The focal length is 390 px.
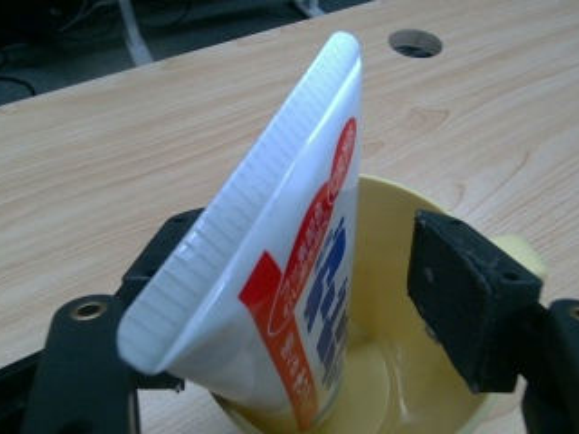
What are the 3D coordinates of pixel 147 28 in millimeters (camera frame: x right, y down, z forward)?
(-604, -804, 1627)

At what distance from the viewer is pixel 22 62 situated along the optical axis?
4.755 feet

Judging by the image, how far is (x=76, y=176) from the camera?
0.259m

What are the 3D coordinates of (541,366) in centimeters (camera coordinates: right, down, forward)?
(4.3, 2.5, 6.8)

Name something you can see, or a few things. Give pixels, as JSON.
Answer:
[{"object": "white toothpaste tube", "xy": [288, 263]}]

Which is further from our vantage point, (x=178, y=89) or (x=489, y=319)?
(x=178, y=89)

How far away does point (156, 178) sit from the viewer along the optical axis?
261mm

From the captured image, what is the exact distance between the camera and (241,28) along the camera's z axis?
165.2 centimetres

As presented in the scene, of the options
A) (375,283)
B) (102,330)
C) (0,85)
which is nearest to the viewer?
(102,330)

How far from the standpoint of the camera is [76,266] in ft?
0.717

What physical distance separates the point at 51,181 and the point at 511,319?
274 mm

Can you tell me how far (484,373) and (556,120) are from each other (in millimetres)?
310

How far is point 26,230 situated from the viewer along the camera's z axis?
0.758 ft

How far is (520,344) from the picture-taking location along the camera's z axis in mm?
73

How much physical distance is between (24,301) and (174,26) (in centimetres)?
171.3

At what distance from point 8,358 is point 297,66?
0.297 m

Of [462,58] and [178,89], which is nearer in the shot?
[178,89]

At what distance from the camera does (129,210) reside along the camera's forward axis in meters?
0.244
